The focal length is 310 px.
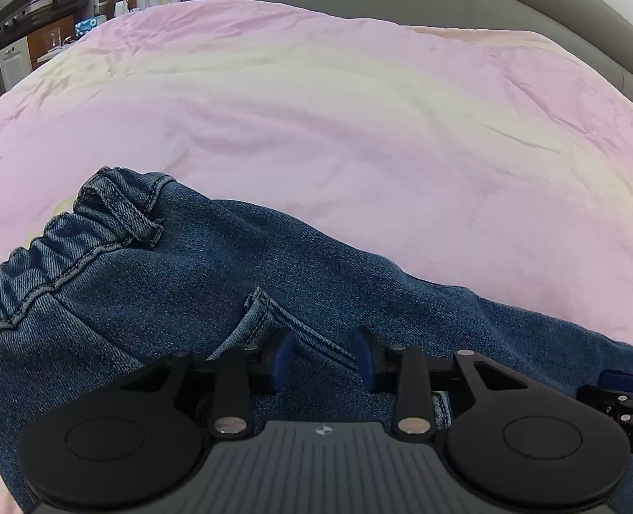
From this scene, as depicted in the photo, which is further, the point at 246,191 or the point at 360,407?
the point at 246,191

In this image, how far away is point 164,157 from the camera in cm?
24.3

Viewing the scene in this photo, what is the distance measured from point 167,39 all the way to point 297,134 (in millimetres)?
434

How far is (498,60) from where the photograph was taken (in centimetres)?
49.4

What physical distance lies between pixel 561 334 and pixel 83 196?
0.995ft

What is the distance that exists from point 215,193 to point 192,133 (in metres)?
0.091

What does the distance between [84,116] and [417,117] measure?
1.303ft

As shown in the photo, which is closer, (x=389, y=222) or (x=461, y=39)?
(x=389, y=222)

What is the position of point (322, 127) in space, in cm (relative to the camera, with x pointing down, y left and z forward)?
(-12.1, -0.5, 28.0)

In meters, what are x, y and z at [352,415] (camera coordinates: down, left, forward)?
(0.073, -0.016, 0.133)

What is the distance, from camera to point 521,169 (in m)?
0.282

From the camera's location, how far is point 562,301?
0.191m

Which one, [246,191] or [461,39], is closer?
[246,191]

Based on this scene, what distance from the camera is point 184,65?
360 mm

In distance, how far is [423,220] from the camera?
0.225 metres

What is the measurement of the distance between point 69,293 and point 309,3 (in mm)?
1018

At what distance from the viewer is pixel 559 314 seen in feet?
0.603

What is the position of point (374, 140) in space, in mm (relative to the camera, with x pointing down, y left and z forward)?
(-108, -53, 276)

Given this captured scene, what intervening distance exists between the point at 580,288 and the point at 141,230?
1.072ft

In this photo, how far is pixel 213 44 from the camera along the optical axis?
1.336 feet

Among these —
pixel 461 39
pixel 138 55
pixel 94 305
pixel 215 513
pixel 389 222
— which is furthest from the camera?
pixel 461 39

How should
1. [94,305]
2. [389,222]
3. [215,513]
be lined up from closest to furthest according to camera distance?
[215,513], [94,305], [389,222]

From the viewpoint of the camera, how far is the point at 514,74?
1.519ft
